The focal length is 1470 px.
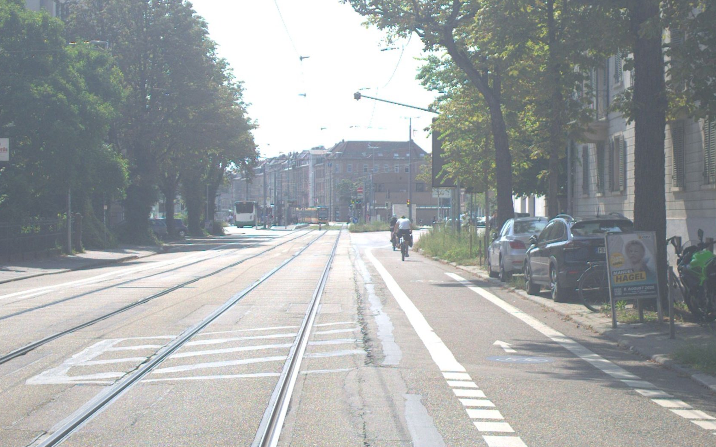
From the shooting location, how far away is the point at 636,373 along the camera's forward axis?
15.1 m

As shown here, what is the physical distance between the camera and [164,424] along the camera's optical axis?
10863mm

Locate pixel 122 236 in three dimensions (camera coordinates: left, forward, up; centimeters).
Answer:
(1151, 7181, -62)

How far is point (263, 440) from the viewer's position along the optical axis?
33.0 ft

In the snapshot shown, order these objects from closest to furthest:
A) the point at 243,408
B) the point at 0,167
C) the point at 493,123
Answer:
the point at 243,408 → the point at 493,123 → the point at 0,167

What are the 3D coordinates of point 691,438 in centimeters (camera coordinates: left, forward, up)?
(-242, 1061, -155)

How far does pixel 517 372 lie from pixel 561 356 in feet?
5.90

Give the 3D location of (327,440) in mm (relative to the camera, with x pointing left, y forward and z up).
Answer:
(212, 10164, -1495)

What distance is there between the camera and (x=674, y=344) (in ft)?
58.8

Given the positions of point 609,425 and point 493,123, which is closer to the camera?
point 609,425

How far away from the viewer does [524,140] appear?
1820 inches

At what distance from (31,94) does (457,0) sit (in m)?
20.9

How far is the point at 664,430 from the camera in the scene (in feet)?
35.8

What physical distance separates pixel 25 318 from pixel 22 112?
1356 inches

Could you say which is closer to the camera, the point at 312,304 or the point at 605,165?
the point at 312,304

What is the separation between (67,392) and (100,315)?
9463mm

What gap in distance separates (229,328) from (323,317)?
2.73 metres

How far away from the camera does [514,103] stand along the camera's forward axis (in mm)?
39423

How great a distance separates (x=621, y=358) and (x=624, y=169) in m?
29.8

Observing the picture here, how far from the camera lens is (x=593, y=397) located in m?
12.8

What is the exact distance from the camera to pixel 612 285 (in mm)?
22137

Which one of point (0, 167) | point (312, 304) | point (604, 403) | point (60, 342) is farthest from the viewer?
point (0, 167)

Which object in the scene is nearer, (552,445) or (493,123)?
(552,445)
